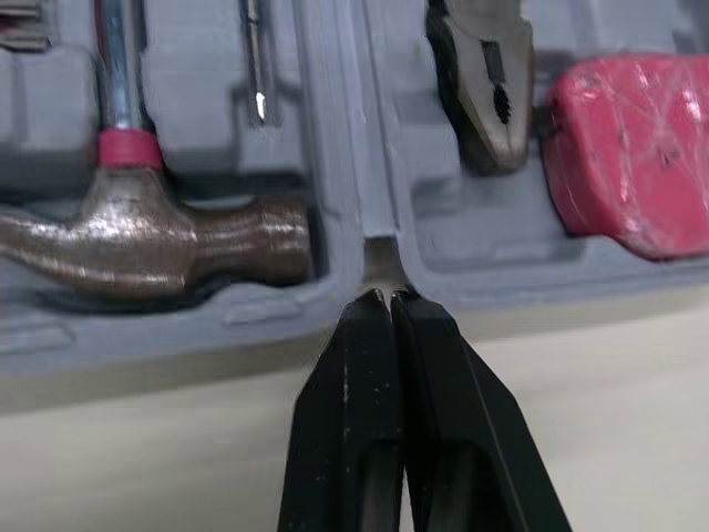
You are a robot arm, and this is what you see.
[INFO] pixel (469,155) camera depth: 11.3 cm
[INFO] closest to lens, pixel (512,126) or pixel (116,262): pixel (116,262)
[INFO] closer: pixel (569,145) or pixel (93,314): pixel (93,314)
[INFO] pixel (149,24) distance from viewpoint: 9.3 cm
[INFO] distance from camera to pixel (211,21): 9.6 cm
